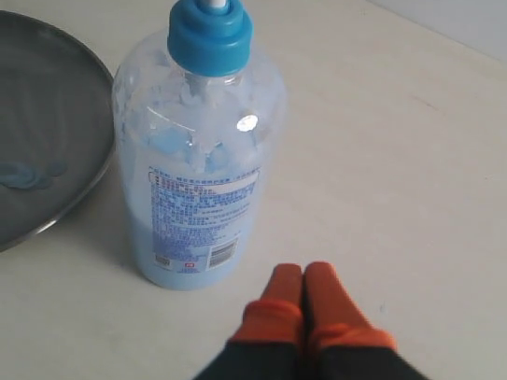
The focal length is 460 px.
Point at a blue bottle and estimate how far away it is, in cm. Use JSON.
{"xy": [200, 102], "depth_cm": 20.5}
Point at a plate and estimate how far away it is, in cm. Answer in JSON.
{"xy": [57, 132], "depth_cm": 39.2}
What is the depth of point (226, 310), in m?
0.338
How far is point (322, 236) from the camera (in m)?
0.394
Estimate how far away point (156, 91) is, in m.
0.208
